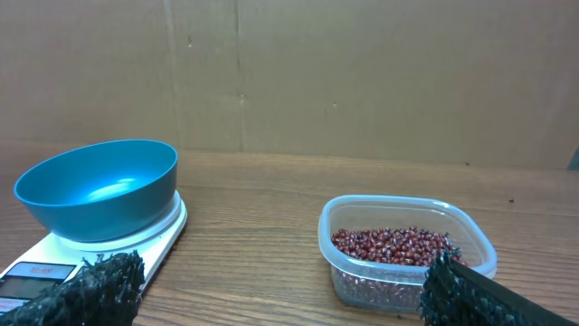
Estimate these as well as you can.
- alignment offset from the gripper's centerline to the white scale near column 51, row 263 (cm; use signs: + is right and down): -25.8, 16.1
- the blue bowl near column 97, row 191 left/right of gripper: left
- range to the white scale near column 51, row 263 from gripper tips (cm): 34.7
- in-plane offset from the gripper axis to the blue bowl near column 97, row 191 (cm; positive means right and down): -26.4, 13.4
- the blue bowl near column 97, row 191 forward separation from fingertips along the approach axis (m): 0.276
